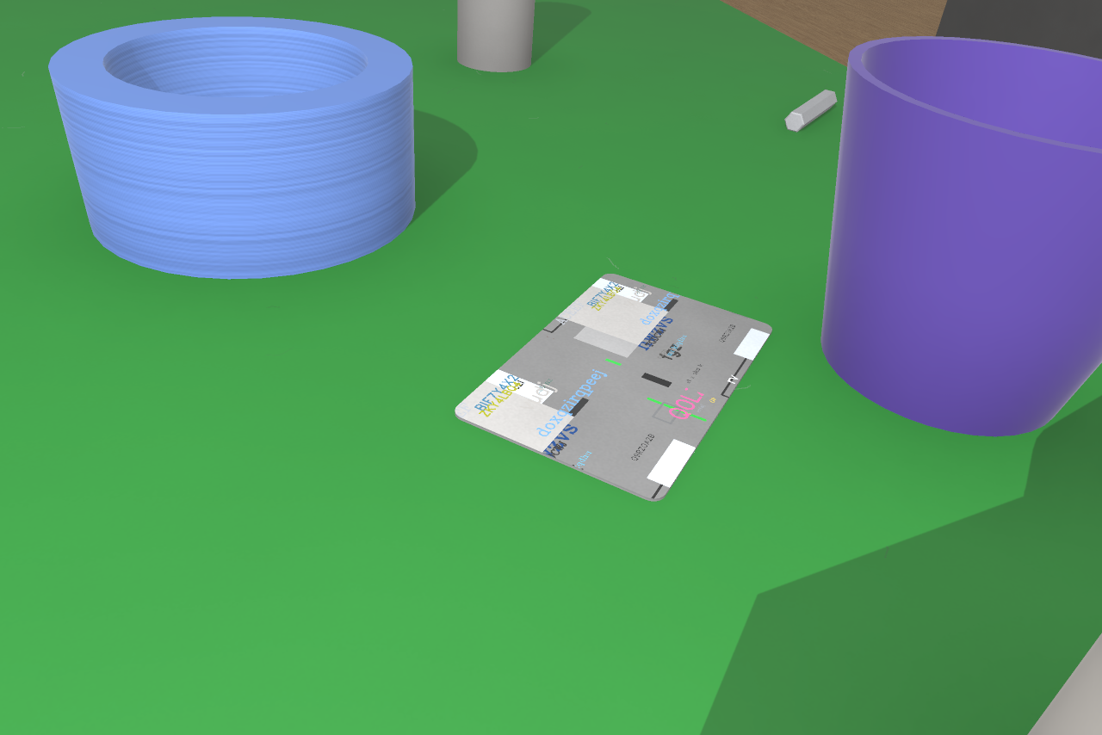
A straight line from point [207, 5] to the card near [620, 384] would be 42 cm long.
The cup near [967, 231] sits 17 cm from the camera.
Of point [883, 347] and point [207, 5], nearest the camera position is point [883, 347].
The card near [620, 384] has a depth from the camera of 21 cm.
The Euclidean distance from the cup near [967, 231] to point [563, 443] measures 10 cm.
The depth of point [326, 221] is 24 cm.
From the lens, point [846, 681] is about 14 cm away.
